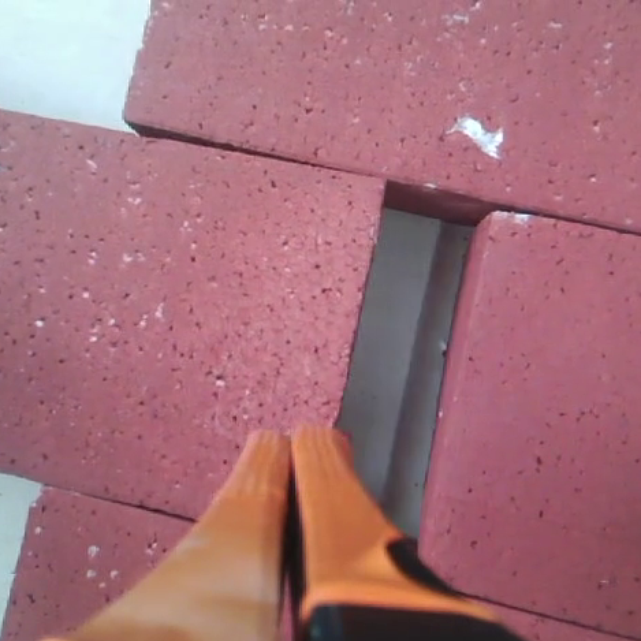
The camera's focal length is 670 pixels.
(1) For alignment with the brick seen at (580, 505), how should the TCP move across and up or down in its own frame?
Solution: It's 9cm to the right and 6cm down in the gripper's frame.
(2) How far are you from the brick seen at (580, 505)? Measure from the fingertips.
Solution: My estimate: 12cm.
